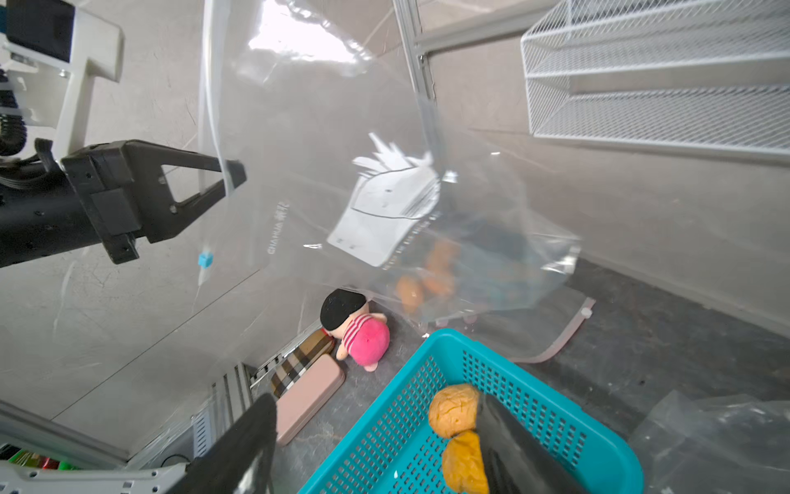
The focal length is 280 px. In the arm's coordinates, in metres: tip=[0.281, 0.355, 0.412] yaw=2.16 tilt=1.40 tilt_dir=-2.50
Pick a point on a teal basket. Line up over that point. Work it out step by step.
Teal basket: pixel (385, 458)
Going straight down, the gripper lands: below the image
Gap right in the image ≈ -0.116 m
Gap up in the image ≈ 0.110 m
Image right, in the arm's axes = (cos(yaw), sin(yaw)) = (cos(2.16), sin(2.16)) = (-0.556, 0.831)
Image up, in the arm's axes = (-sin(yaw), cos(yaw)) = (-0.831, -0.556)
Move = gap right × image right + gap up × image up = -0.116 × (-0.556, 0.831) + 0.110 × (-0.831, -0.556) = (-0.027, -0.158) m
New position = tip + move = (0.281, 0.355) + (-0.027, -0.158) = (0.254, 0.197) m
Distance to move = √((-0.027)² + (-0.158)²) = 0.160 m
Already lined up (within 0.02 m)? 0.160 ≥ 0.02, so no
